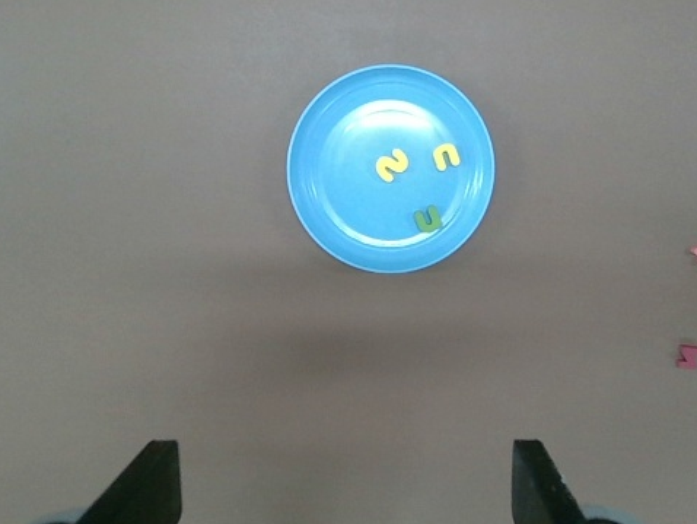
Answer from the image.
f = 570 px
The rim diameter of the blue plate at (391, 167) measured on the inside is 18.7 centimetres.
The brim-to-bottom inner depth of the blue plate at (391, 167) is 1.7 centimetres.
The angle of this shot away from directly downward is 12 degrees.
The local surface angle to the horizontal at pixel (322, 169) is 16 degrees.
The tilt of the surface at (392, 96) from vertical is 75 degrees.
